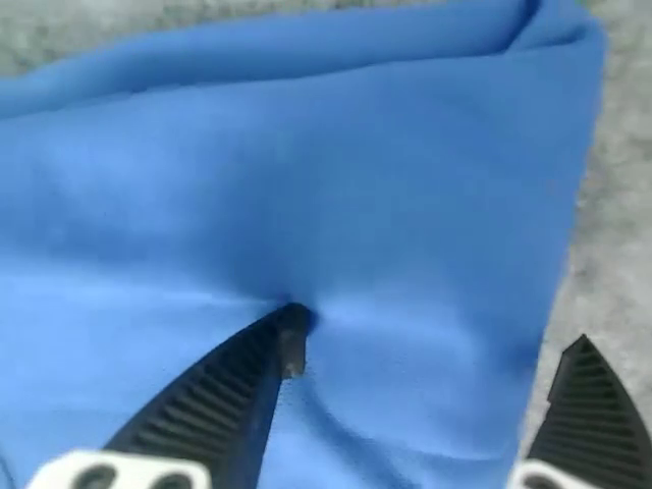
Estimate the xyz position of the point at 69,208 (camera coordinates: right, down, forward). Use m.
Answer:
(-0.066, -0.009, 0.113)

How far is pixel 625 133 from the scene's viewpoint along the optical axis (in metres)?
0.104

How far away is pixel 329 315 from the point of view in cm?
12.4

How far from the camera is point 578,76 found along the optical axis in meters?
0.092

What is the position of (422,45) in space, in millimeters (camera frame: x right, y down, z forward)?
(18, -41, 95)

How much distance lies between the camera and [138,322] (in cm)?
12.8

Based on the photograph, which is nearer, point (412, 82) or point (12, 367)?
point (412, 82)

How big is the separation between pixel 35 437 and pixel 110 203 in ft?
0.294

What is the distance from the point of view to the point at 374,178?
0.350 feet

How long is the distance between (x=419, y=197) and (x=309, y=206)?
0.027 metres

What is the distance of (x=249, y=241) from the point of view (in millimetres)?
118

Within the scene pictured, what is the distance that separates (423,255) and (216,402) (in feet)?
0.190

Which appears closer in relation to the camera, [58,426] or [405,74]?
[405,74]

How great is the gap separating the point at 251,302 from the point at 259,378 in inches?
1.13

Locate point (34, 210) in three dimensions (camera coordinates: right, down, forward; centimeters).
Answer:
(-7.4, -0.8, 11.2)

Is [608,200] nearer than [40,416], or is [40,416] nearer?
[608,200]

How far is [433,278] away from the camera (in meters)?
0.115

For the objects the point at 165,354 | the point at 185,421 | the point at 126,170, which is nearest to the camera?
the point at 185,421

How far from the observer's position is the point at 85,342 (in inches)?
5.16

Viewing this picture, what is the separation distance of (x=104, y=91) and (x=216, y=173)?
30 millimetres

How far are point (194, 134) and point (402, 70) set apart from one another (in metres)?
0.049

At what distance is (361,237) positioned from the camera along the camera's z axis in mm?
114

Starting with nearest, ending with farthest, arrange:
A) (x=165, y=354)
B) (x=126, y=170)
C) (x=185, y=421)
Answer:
(x=185, y=421)
(x=126, y=170)
(x=165, y=354)
